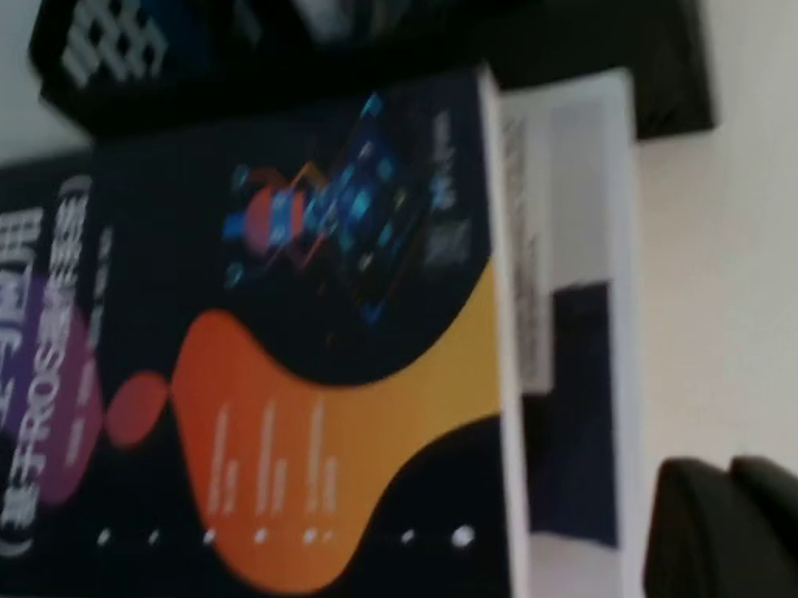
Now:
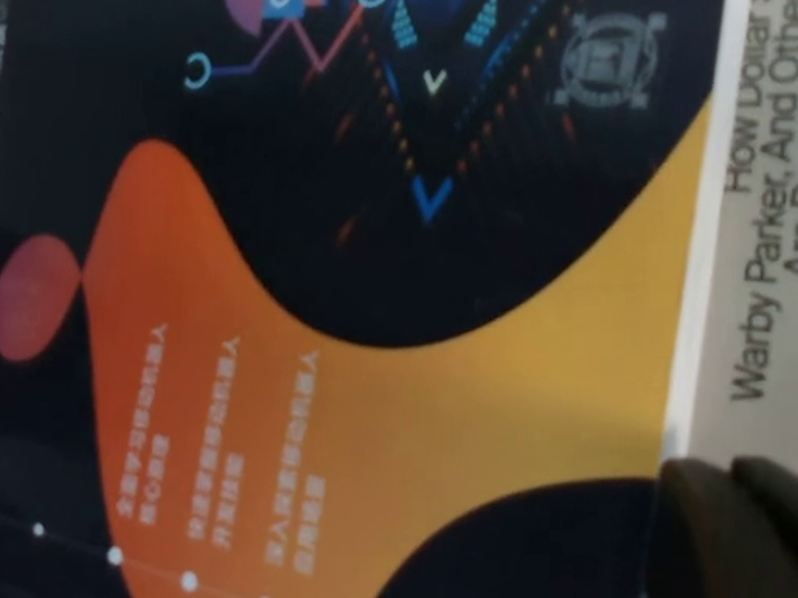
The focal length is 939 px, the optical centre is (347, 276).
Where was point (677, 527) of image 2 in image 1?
on the gripper
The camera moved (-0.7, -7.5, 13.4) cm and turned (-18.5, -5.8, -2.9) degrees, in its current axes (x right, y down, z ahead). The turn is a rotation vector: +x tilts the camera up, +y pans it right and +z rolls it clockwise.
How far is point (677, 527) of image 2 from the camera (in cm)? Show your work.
Match in image 1: it moves with the camera, so can't triangulate
Depth by eye ~ 10.5 cm
